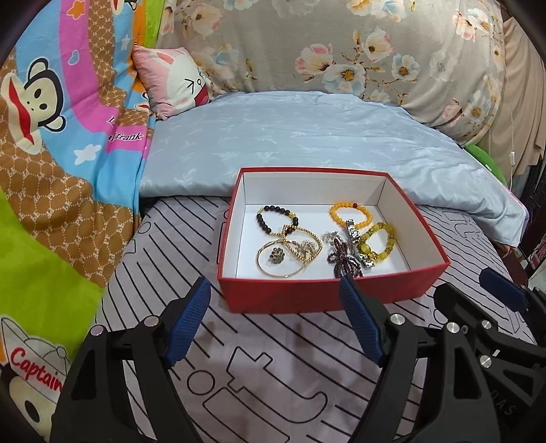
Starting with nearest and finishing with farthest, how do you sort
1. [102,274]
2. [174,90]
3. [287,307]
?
[287,307], [102,274], [174,90]

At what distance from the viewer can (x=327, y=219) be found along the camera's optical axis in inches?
11.88

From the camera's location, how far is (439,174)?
0.38 meters

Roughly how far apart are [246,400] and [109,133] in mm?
531

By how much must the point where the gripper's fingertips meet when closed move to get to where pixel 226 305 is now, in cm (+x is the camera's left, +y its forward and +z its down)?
(4.7, 6.9, 5.2)

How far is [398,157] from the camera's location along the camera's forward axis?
42.6cm

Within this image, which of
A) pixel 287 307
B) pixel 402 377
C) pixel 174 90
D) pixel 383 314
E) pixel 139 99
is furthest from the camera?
pixel 174 90

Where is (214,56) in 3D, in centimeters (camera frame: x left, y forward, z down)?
(27.7, 74.1, -78.2)

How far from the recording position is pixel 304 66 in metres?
0.79

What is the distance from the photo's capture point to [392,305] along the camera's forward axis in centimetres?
19.4

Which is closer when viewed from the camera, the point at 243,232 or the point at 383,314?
the point at 383,314

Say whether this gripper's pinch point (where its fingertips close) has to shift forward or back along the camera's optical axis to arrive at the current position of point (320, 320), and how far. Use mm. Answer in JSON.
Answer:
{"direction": "forward", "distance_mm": 58}

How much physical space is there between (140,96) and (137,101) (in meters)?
0.05

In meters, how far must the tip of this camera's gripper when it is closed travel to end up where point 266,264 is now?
0.11

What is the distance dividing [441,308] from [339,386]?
0.11m

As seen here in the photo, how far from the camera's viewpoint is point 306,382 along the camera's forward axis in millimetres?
141

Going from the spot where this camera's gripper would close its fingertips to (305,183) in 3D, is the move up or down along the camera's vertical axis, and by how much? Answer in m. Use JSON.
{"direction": "up", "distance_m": 0.090}

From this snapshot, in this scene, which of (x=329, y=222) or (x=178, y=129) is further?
(x=178, y=129)

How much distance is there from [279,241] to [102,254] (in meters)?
0.29

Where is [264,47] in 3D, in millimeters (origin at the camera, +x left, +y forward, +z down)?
(38, 714, -797)

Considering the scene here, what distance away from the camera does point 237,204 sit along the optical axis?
253 mm

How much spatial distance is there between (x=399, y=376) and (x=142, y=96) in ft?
2.75

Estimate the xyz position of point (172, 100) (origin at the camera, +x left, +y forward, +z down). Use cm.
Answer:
(38.1, 63.1, -45.8)

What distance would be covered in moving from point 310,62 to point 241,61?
1.071ft

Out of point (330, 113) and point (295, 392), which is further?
point (330, 113)

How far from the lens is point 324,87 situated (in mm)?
876

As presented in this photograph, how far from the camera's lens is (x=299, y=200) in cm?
32.2
